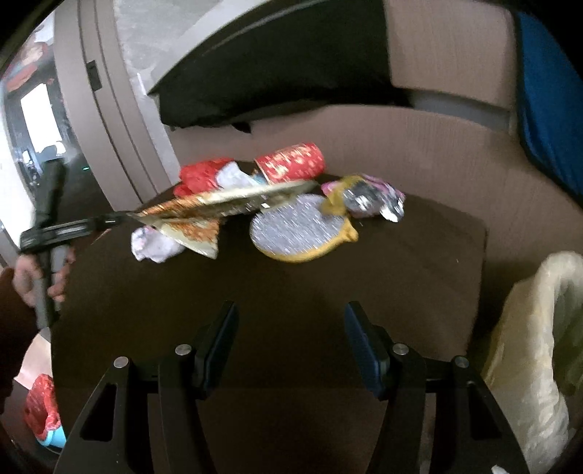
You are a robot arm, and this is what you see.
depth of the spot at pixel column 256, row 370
about 14.0 centimeters
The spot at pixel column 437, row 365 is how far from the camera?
about 6.4 centimeters
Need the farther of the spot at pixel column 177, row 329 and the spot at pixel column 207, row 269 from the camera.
the spot at pixel column 207, row 269
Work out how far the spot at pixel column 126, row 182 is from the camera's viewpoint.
about 64.8 centimeters
